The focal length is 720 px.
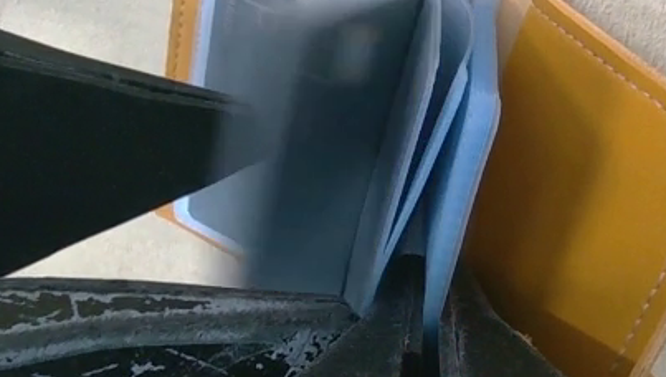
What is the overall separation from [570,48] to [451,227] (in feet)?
0.127

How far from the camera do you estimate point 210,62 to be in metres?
0.187

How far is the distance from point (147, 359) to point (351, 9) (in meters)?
0.093

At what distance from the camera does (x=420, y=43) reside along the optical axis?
147 mm

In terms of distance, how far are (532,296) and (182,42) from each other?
0.119 metres

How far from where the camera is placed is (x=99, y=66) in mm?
144

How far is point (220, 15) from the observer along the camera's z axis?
0.181 m

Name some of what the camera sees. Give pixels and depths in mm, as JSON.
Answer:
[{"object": "blue-tinted sleeve", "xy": [470, 136], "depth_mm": 92}]

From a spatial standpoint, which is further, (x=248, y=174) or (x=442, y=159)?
(x=248, y=174)

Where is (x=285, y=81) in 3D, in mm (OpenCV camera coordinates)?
(-11, -26, 177)

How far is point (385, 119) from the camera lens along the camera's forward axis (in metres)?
0.163

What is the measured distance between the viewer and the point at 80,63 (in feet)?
0.468

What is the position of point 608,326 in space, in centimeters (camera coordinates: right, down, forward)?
(4.2, 2.1, 10.3)

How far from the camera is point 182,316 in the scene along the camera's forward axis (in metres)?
0.095

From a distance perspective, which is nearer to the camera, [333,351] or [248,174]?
[333,351]

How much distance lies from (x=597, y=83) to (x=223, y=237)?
125 millimetres

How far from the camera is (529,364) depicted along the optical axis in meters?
0.086
